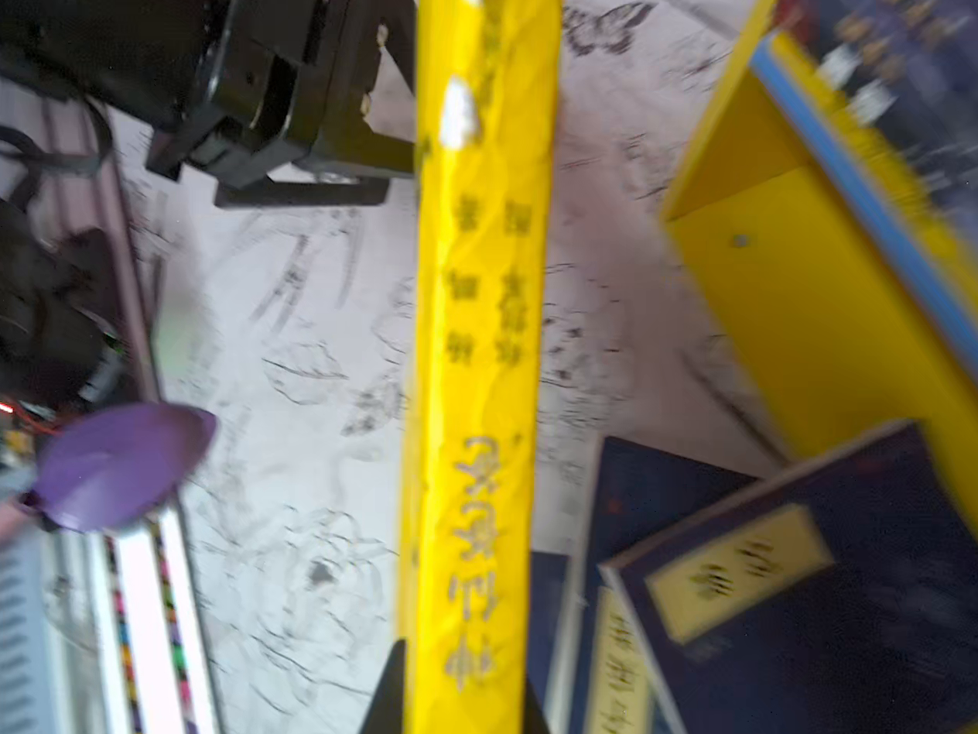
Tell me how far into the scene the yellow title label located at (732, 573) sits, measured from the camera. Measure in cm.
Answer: 27.2
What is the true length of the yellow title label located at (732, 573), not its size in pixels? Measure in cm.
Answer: 9.6
